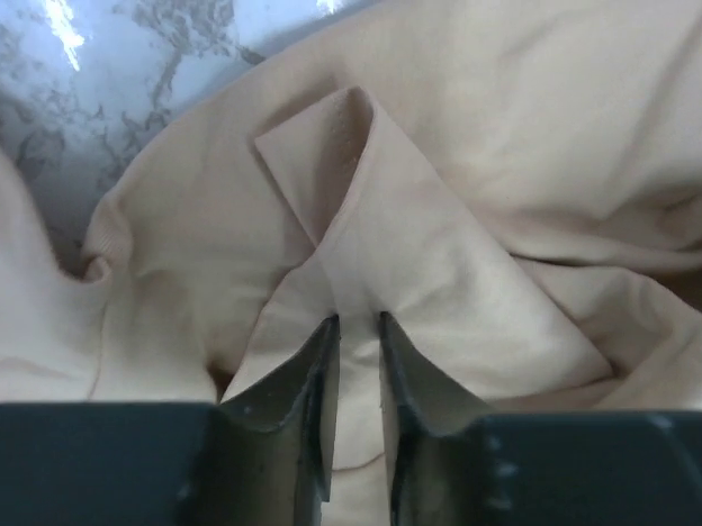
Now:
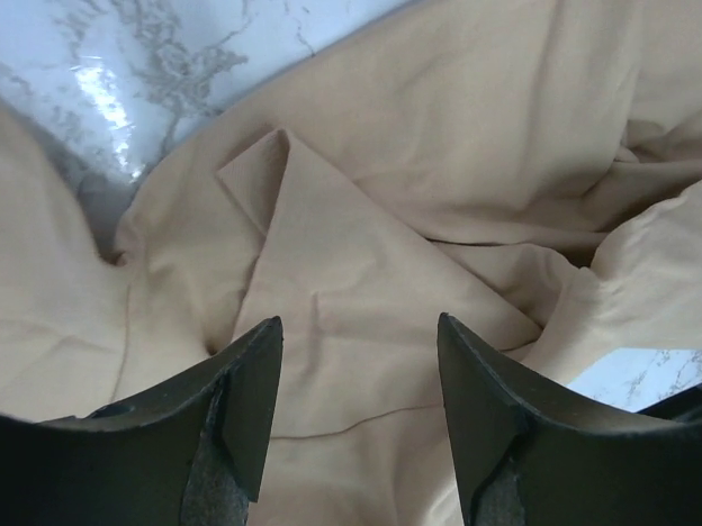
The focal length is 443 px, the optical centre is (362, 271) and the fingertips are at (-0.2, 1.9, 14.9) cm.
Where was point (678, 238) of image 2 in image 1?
out of view
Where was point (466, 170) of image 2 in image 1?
[556, 167]
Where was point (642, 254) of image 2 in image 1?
out of view
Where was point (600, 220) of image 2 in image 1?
[688, 239]
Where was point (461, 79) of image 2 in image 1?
[581, 50]
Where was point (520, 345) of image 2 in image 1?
[585, 384]
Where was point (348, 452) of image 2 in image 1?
[364, 489]
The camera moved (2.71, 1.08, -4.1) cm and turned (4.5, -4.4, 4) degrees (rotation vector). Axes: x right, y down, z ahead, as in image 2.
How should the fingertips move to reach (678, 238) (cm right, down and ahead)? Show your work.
In image 1: out of view, so can't triangulate
Depth ≈ 17.8 cm
Right of the camera ≈ 12.9 cm
Down from the camera ≈ -1.3 cm
Offset = (right, down, depth) − fingertips = (12.9, -1.3, 17.8) − (-0.2, 1.9, 14.9) = (13.1, -3.2, 2.9) cm
Would the fingertips close on that exact spot? no
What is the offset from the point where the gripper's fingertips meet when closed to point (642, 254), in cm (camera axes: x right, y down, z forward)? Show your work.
In image 1: out of view, so can't triangulate
Depth ≈ 17.1 cm
Right of the camera ≈ 11.0 cm
Down from the camera ≈ -0.7 cm
Offset = (right, down, depth) − fingertips = (11.0, -0.7, 17.1) − (-0.2, 1.9, 14.9) = (11.2, -2.6, 2.2) cm
Would the fingertips close on that exact spot? no
